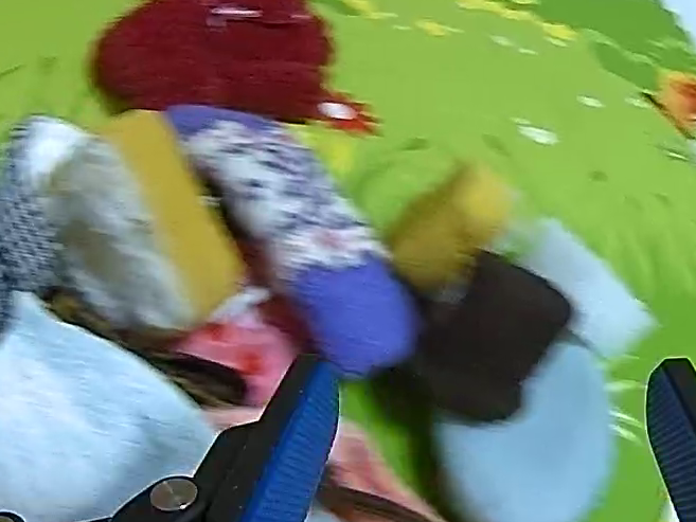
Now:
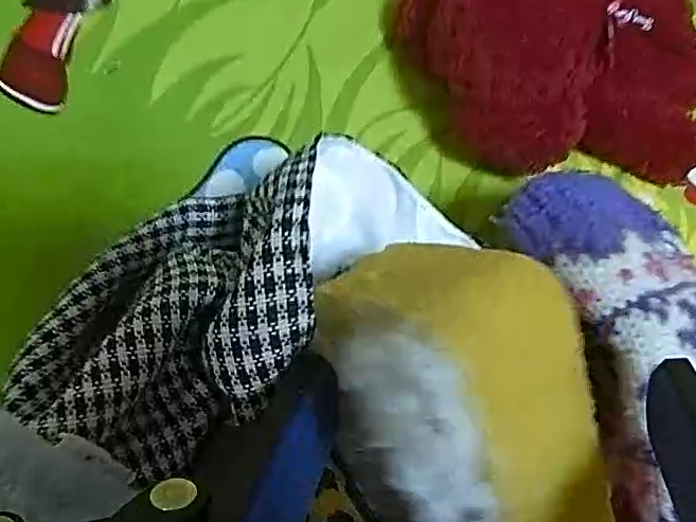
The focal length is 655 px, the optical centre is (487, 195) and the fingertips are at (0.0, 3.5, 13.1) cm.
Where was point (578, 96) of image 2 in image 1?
[209, 73]
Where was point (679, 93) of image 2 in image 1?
[294, 55]
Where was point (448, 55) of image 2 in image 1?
[114, 72]
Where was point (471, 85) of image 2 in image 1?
[129, 84]
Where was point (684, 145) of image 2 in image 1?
[310, 89]
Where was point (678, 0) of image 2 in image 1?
out of view
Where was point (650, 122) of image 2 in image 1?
[275, 79]
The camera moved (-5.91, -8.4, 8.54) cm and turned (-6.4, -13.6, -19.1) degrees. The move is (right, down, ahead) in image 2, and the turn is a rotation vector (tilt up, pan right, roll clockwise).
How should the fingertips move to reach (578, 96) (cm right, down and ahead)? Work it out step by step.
Match in image 1: (209, 73)
Lens distortion: too large to triangulate
Depth: about 19.2 cm
Right of the camera = (x - centre x) * depth / focal length = (578 - 487) * 19.2 / 655 = 2.7 cm
Down from the camera = (y - centre y) * depth / focal length = (96 - 195) * 19.2 / 655 = -2.9 cm
From the fingertips = (right, down, depth) - fingertips = (2.7, -2.9, 19.2) - (0.0, 3.5, 13.1) = (2.7, -6.4, 6.1) cm
Between the fingers? no
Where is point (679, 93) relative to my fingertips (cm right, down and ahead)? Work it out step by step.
Match in image 1: (294, 55)
Lens distortion: too large to triangulate
Depth: about 22.9 cm
Right of the camera: about 7.0 cm
Down from the camera: about -3.7 cm
From the fingertips = (right, down, depth) - fingertips = (7.0, -3.7, 22.9) - (0.0, 3.5, 13.1) = (7.0, -7.2, 9.8) cm
Between the fingers? no
